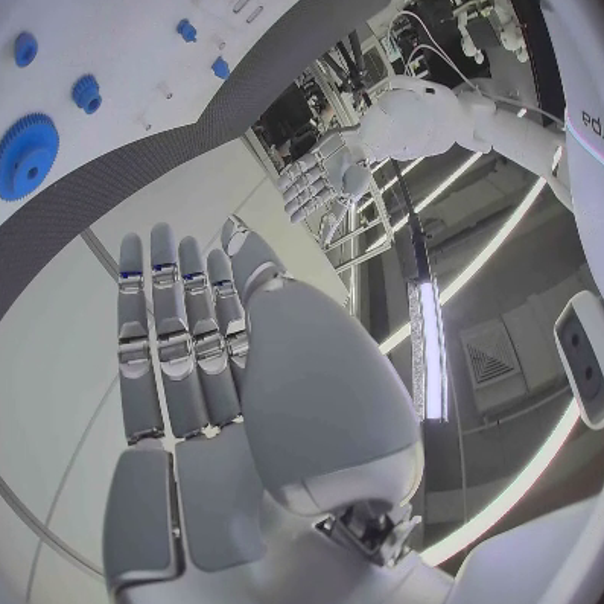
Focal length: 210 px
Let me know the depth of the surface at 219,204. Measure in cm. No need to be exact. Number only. 105
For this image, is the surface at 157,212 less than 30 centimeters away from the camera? no
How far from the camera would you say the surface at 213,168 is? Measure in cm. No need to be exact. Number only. 101
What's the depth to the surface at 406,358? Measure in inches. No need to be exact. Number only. 94
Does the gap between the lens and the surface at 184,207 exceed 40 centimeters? yes
